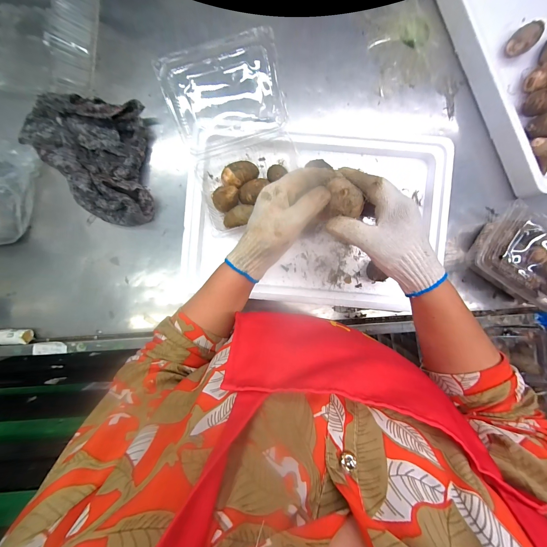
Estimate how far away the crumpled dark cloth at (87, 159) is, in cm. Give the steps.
Endpoints: (18, 138), (150, 138)
Physical span ≈ 24.0 cm
Apparent span = 150 − 18 = 132 px
Focal length ≈ 260 px
Depth = focal length × physical span ÷ apparent span = 260 × 24.0 ÷ 132 = 47.3 cm
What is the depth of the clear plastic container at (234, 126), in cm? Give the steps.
Endpoints: (174, 52), (229, 232)
Physical span ≈ 29.5 cm
Apparent span = √((229 − 174)² + (232 − 52)²) = 188 px
Depth = focal length × physical span ÷ apparent span = 260 × 29.5 ÷ 188 = 40.8 cm
